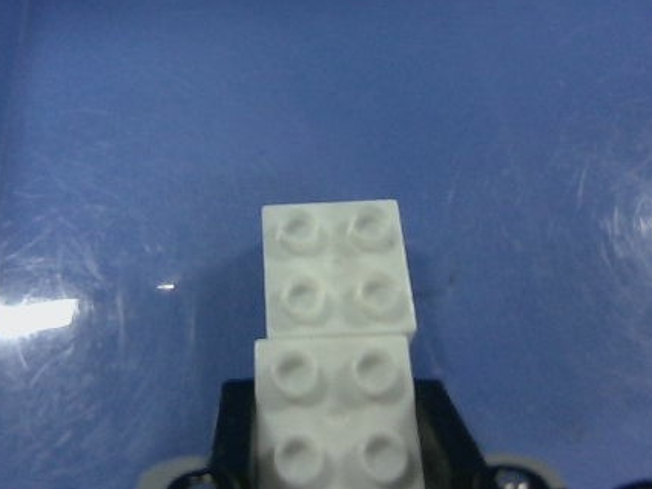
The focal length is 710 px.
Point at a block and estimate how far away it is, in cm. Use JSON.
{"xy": [336, 279], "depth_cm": 15.7}
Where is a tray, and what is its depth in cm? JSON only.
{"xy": [149, 39], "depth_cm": 22.0}
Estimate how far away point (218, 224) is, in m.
0.187
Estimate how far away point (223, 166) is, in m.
0.196
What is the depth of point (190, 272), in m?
0.180
